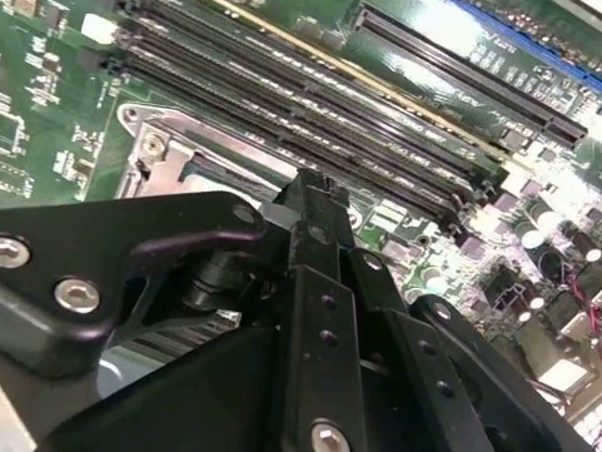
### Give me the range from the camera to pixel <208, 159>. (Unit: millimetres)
186 mm

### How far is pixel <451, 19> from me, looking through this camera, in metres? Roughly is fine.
0.17 m

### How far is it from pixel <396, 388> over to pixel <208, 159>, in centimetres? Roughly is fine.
12 cm

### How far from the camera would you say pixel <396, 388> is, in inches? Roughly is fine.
3 in

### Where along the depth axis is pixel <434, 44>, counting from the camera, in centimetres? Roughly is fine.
16 cm

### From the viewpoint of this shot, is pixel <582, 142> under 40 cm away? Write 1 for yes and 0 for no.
1

